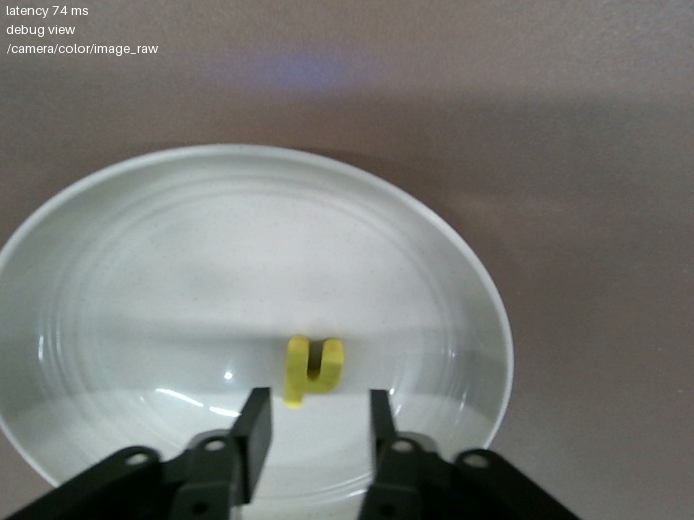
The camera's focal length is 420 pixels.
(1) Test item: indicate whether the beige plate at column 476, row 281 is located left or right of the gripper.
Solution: right
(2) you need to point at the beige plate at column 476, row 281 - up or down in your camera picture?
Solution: up
